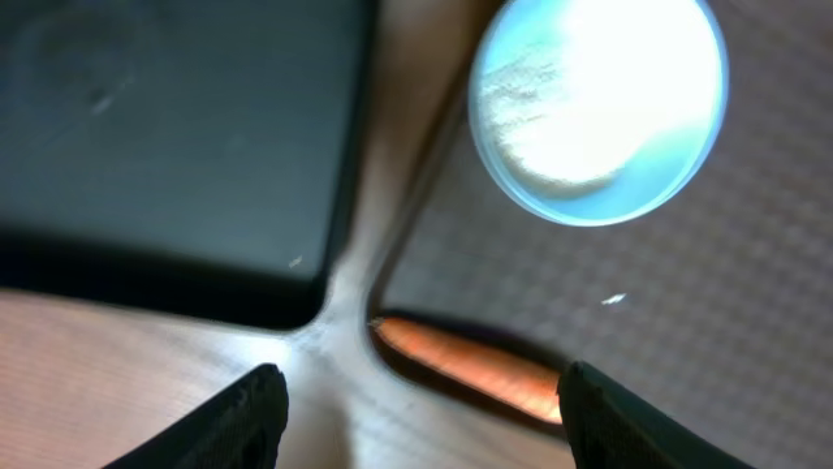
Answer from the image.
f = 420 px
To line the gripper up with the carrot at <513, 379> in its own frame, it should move 5 centimetres right and 11 centimetres down.
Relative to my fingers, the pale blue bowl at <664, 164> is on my right.
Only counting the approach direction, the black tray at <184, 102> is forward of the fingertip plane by 15 centimetres.
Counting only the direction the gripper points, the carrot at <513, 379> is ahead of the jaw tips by 11 centimetres.
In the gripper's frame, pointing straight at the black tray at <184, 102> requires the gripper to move up.
